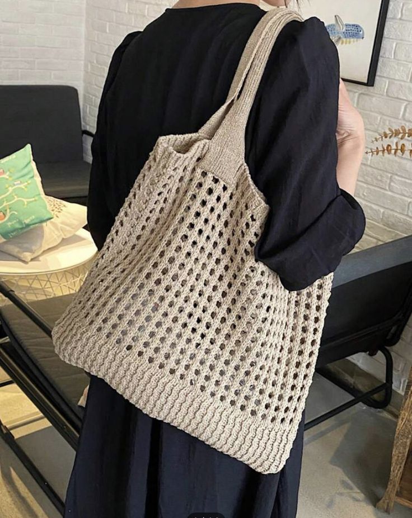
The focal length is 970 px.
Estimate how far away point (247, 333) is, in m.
1.308
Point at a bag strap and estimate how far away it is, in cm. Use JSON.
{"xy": [249, 81], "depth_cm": 120.7}
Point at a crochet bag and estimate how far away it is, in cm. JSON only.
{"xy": [200, 293], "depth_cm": 130.4}
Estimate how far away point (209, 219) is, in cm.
128.1
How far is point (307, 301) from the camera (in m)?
1.347
